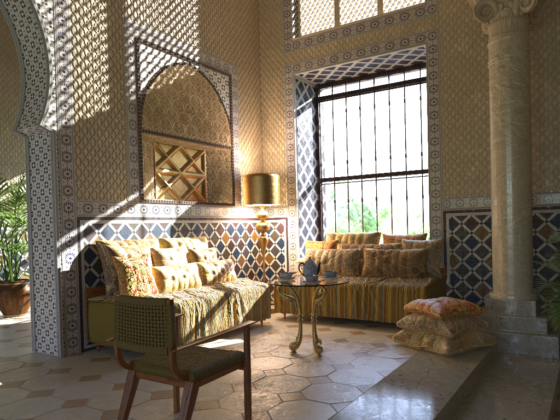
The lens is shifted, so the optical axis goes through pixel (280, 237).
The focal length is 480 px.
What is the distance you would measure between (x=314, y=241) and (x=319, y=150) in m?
2.51

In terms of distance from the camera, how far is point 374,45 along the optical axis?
9.31 metres

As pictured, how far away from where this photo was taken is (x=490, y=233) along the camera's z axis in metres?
8.28

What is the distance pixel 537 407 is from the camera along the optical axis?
4923 mm

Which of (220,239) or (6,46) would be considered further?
(6,46)

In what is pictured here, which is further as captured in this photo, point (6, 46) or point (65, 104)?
point (6, 46)

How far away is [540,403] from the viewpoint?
501 cm

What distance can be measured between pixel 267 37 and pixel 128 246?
5998 mm

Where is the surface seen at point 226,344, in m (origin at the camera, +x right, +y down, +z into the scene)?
(-0.79, 1.59, 7.20)

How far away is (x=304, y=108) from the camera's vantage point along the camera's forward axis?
10.7 meters

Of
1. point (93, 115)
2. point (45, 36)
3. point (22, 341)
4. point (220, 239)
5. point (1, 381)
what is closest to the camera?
point (1, 381)

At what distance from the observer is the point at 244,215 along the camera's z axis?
10213mm

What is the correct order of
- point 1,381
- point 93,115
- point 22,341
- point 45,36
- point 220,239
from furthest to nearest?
point 220,239 > point 22,341 > point 93,115 > point 45,36 > point 1,381

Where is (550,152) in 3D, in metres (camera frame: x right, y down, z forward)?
(4.33, -1.35, 7.76)

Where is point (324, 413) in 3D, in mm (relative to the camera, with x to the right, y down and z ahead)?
(401, 1607, 4406)

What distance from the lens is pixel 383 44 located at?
921 centimetres

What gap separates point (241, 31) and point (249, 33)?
0.28m

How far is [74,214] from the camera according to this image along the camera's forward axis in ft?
22.5

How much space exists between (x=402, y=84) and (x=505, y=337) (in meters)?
5.55

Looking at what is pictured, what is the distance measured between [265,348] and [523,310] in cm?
384

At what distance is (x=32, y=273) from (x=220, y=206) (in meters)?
3.69

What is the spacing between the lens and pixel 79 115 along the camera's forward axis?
22.8 ft

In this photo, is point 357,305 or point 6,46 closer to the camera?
point 357,305
